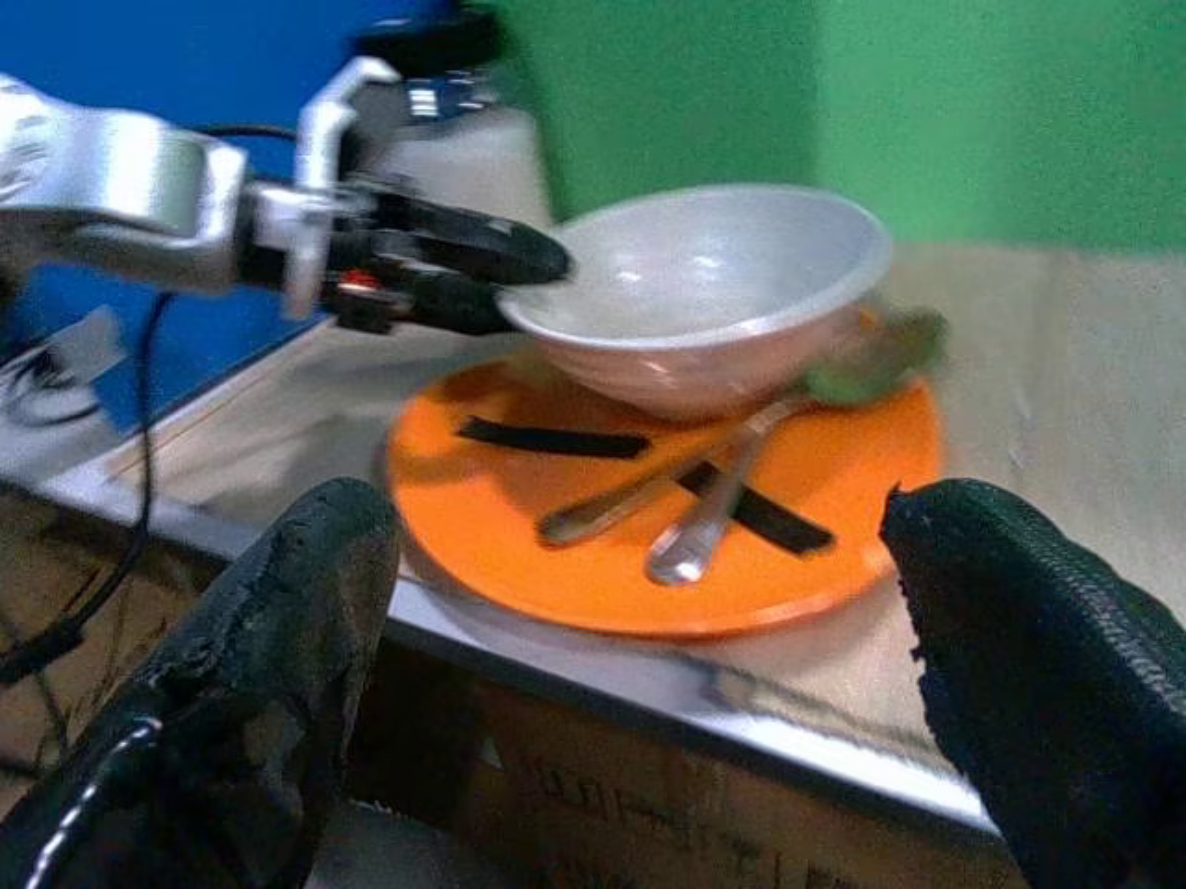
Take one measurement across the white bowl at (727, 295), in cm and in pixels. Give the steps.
Real span: about 13.4 cm
Edges: (535, 338), (887, 260)
Span in the image = sqrt((887 - 535)^2 + (338 - 260)^2) = 361 px
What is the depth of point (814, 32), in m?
0.413
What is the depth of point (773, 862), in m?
0.422
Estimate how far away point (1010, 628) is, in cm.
7.3
